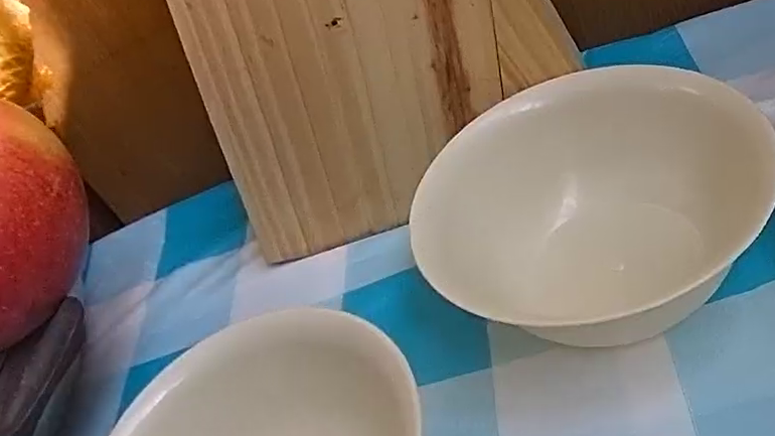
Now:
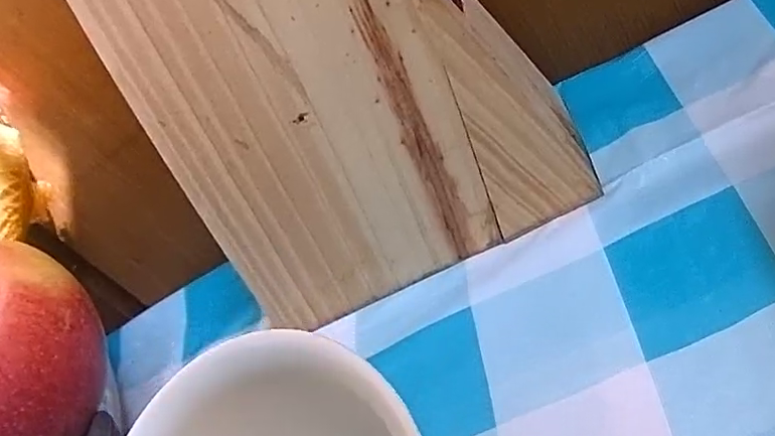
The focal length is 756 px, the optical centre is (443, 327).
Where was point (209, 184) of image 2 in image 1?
[224, 80]
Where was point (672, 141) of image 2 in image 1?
hidden
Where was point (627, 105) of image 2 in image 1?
hidden
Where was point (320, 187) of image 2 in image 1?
[338, 101]
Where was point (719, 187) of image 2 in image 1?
hidden
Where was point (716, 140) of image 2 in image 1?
hidden
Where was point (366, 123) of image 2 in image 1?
[399, 39]
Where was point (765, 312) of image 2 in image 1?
out of view
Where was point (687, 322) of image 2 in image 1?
hidden
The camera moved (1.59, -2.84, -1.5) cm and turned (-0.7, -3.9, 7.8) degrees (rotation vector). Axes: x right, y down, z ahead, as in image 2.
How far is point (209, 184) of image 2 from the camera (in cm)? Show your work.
Same point in image 1: (224, 80)
Lens distortion: too large to triangulate
Depth ~ 27.9 cm
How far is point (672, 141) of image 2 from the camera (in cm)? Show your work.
Same point in image 1: hidden, so can't triangulate
Depth ~ 29.7 cm
